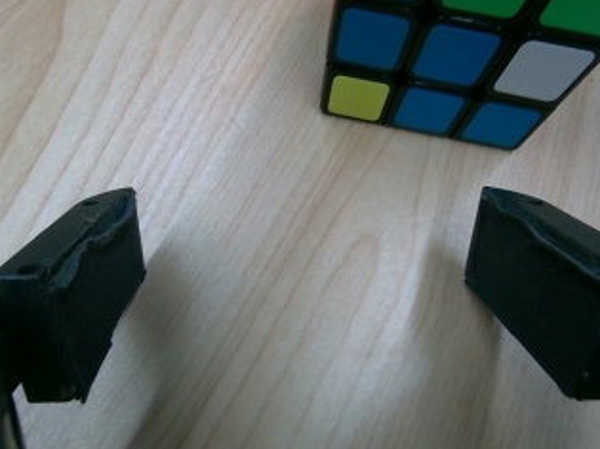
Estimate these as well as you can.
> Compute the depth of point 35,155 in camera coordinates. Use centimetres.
About 11.0 cm from the camera.
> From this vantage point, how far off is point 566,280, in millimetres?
Looks like 70 mm.
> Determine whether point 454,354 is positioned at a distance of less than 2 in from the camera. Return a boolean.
false
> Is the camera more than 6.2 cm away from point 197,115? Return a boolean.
true
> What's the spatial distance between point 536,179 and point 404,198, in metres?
It comes to 0.037 m.
